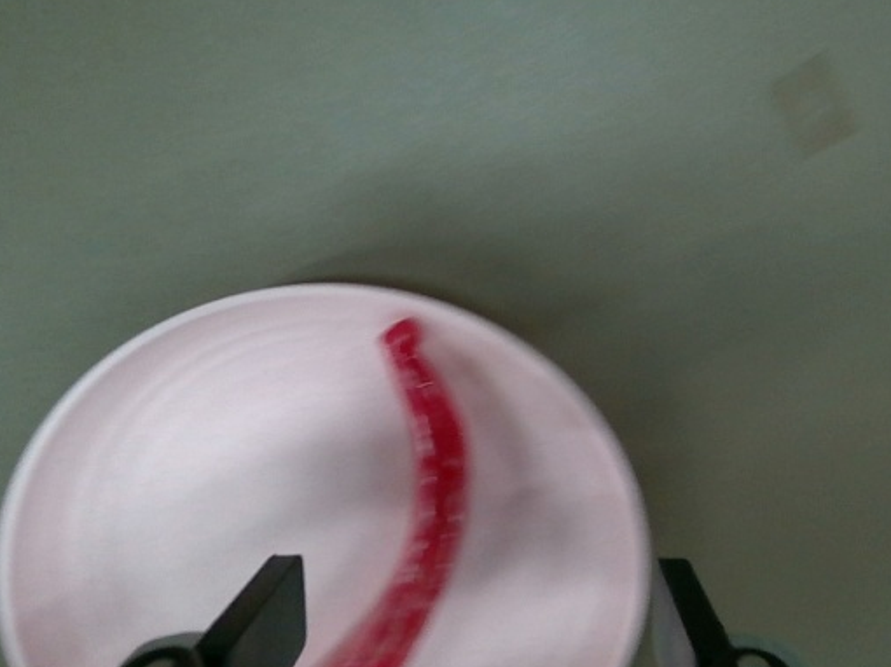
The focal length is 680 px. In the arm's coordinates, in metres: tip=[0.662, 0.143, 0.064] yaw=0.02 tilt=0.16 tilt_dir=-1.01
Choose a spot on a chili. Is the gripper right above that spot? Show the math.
Chili: pixel (428, 491)
Where the gripper would land: (477, 464)
Gap right in the picture ≈ -0.016 m
Gap up in the picture ≈ -0.009 m
Picture right, in the arm's axes = (cos(yaw), sin(yaw)) = (cos(0.02), sin(0.02)) = (1.000, 0.020)
Picture up, in the arm's axes = (-sin(yaw), cos(yaw)) = (-0.020, 1.000)
Move = gap right · picture right + gap up · picture up = -0.016 · (1.000, 0.020) + (-0.009) · (-0.020, 1.000) = (-0.016, -0.009) m
Goal = tip + move = (0.662, 0.143) + (-0.016, -0.009) = (0.646, 0.134) m
Length of the move = √((-0.016)² + (-0.009)²) = 0.018 m
Lined up (within 0.02 m)? 0.018 < 0.02, so yes
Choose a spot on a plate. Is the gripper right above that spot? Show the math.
Plate: pixel (168, 454)
Where the gripper would land: (477, 464)
Gap right in the picture ≈ -0.100 m
Gap up in the picture ≈ 0.009 m
Picture right, in the arm's axes = (cos(yaw), sin(yaw)) = (cos(0.02), sin(0.02)) = (1.000, 0.020)
Picture up, in the arm's axes = (-sin(yaw), cos(yaw)) = (-0.020, 1.000)
Move = gap right · picture right + gap up · picture up = -0.100 · (1.000, 0.020) + 0.009 · (-0.020, 1.000) = (-0.100, 0.007) m
Goal = tip + move = (0.662, 0.143) + (-0.100, 0.007) = (0.562, 0.150) m
Length of the move = √((-0.100)² + 0.007²) = 0.100 m
Lined up (within 0.02 m)? 0.100 ≥ 0.02, so no
